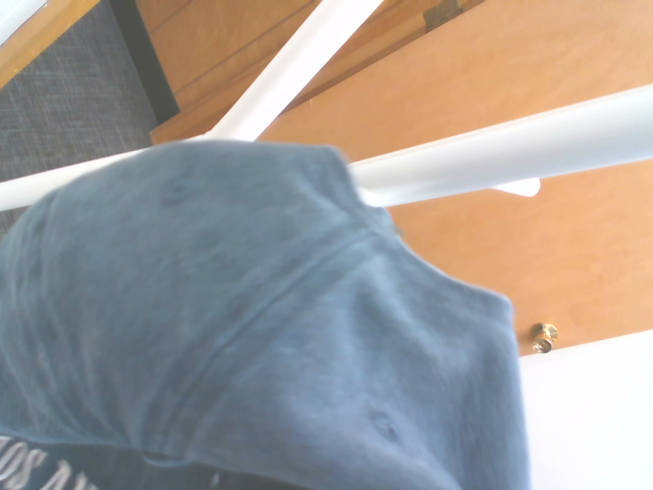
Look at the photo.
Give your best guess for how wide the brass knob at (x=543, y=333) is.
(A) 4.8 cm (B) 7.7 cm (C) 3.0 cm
(A)

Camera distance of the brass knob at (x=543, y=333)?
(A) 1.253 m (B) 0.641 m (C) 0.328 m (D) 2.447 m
(A)

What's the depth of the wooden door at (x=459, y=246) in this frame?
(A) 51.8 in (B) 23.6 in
(A)

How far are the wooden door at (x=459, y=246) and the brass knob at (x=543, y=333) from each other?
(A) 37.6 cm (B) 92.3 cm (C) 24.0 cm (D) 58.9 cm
(C)

